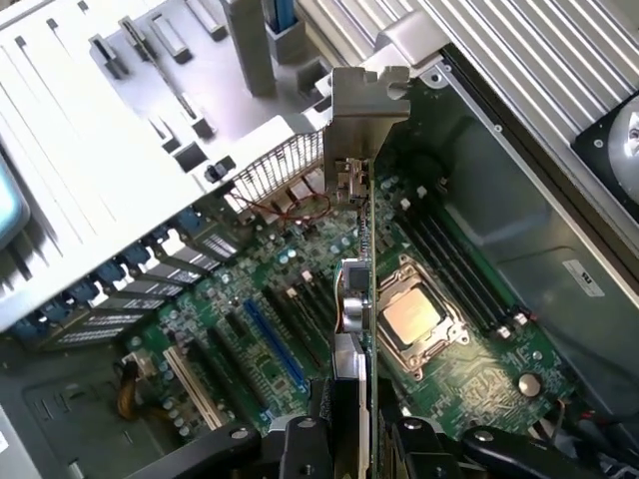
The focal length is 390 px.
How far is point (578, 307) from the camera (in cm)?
29.2
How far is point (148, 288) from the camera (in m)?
0.302
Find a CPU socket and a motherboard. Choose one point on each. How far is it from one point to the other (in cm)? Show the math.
CPU socket: pixel (420, 321), depth ~ 36.1 cm
Motherboard: pixel (236, 348), depth ~ 36.4 cm
Gap in the image plane ~ 17.2 cm
Depth gap = 36.4 - 36.1 = 0.3 cm
Distance = sqrt(gap in the image plane**2 + depth gap**2) = sqrt(17.2**2 + 0.3**2) = 17.2 cm
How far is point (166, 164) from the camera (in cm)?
41.2
